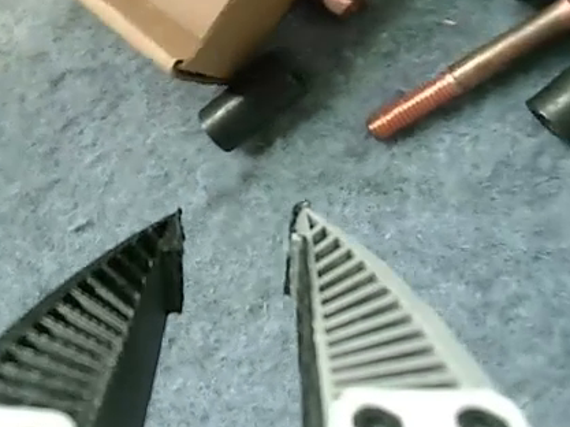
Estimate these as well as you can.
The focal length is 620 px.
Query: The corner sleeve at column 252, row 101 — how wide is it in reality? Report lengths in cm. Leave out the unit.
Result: 1.9
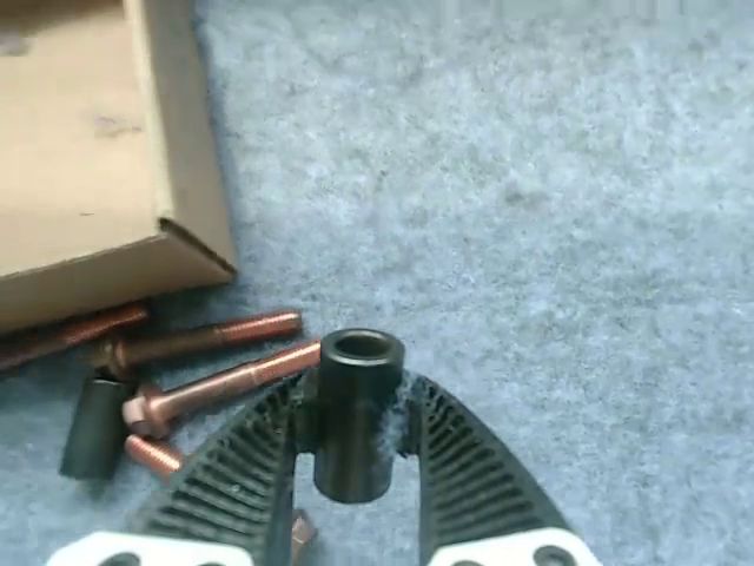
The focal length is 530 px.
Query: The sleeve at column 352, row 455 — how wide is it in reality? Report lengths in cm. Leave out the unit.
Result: 2.4
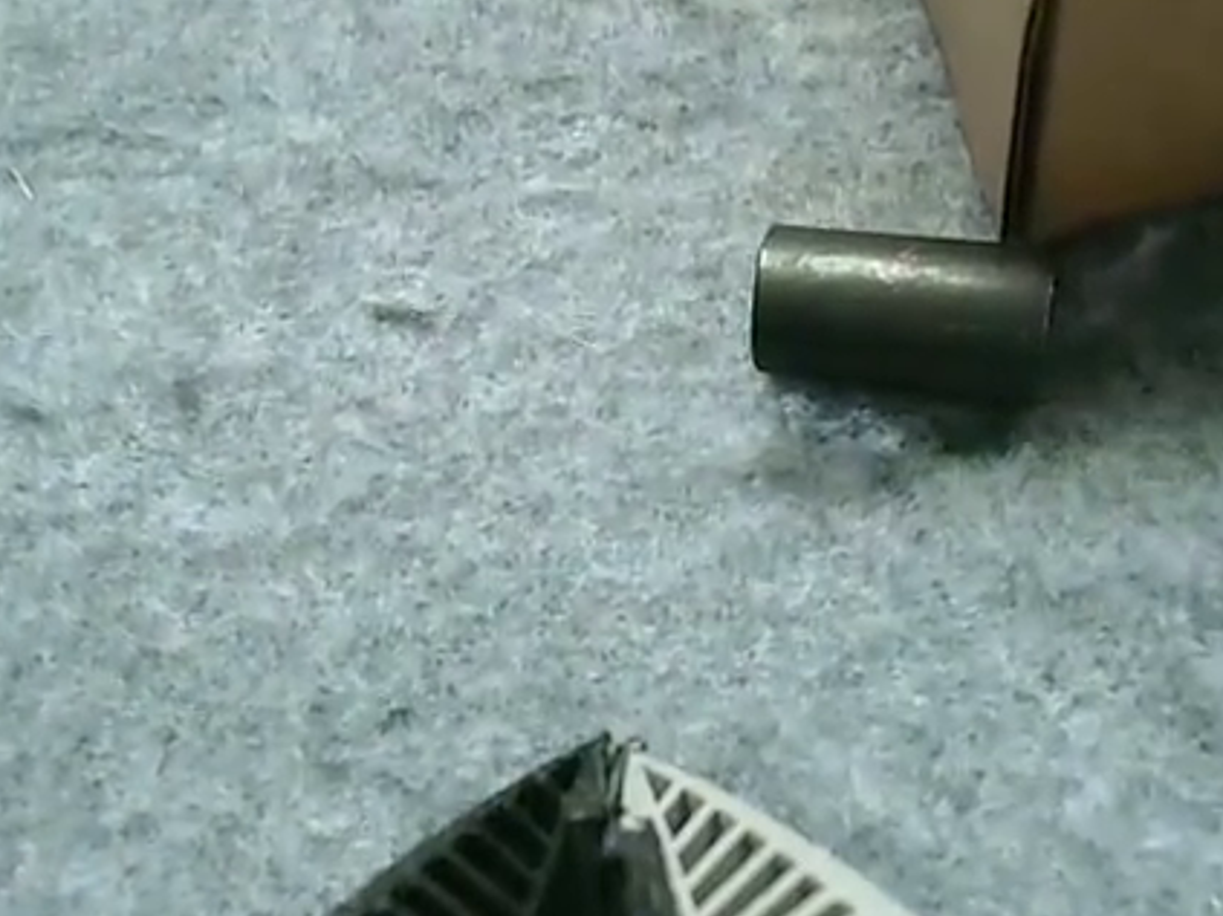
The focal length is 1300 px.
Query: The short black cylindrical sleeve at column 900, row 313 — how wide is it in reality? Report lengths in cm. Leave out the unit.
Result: 1.7
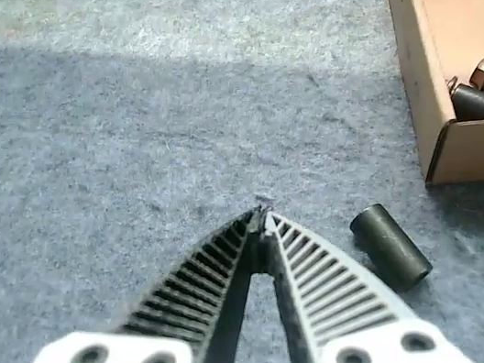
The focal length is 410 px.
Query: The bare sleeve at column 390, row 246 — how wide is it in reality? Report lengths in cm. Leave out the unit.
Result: 1.8
